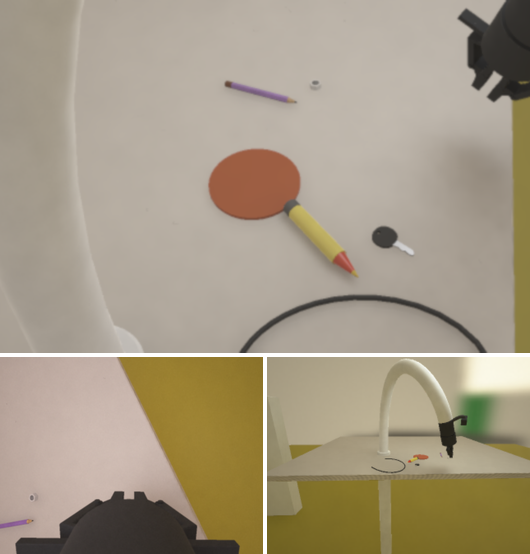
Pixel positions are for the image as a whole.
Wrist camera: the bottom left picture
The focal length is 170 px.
Forward gap along the gripper's axis between gripper tips and the pencil?
Roughly 11.9 centimeters.
How much farther forward along the gripper's pointing direction is the nut than the fingertips?
12.3 centimeters along the approach axis.
Which way in the onboard image, up or down, gets the tool pointing at the pencil?
Down, in the camera frame.
